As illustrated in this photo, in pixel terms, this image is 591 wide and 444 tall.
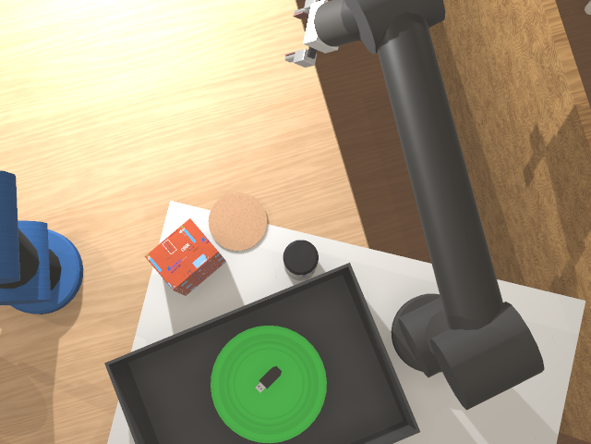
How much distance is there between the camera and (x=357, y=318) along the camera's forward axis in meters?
1.590

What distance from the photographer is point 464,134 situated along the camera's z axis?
2258 mm

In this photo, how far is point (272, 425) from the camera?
156.0cm

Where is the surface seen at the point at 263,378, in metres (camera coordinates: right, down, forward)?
(-0.050, 0.247, 1.567)

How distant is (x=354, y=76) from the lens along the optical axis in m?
2.532

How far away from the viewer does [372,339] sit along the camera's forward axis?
5.019 feet

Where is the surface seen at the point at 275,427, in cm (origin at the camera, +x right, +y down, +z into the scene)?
(-3.1, 32.3, 155.7)

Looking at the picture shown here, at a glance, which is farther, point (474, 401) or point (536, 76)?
point (536, 76)

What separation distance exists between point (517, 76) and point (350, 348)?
0.567m

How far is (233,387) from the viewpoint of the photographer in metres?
1.570

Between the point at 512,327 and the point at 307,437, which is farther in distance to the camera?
the point at 307,437

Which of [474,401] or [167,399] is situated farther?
[167,399]

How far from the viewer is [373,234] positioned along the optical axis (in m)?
2.482

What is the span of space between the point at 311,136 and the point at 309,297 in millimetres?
264

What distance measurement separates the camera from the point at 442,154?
1.226 metres

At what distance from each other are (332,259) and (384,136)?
964 mm

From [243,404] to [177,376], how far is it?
0.114m
